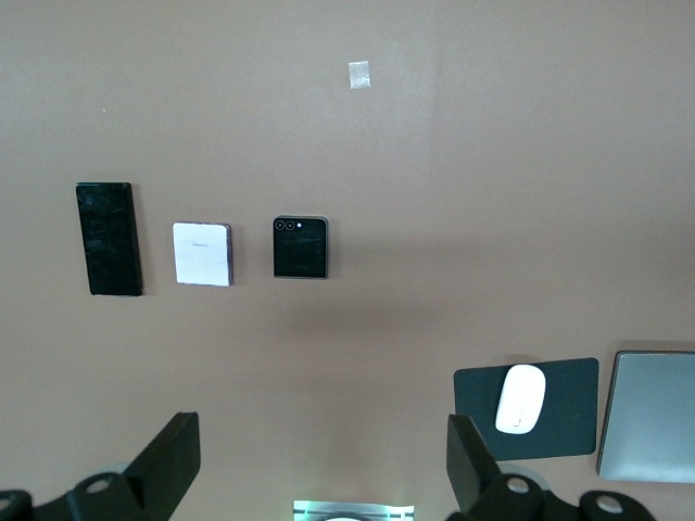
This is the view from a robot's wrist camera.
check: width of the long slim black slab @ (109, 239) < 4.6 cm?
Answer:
No
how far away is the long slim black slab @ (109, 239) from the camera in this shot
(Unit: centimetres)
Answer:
57.1 cm from the camera.
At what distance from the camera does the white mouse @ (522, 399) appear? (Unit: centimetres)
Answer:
Looks like 60.6 cm.
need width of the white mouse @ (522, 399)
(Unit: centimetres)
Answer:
It's about 6.3 cm across.
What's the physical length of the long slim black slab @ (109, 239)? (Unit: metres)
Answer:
I'd guess 0.156 m.
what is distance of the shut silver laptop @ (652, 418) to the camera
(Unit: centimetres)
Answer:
60.9 cm or so.
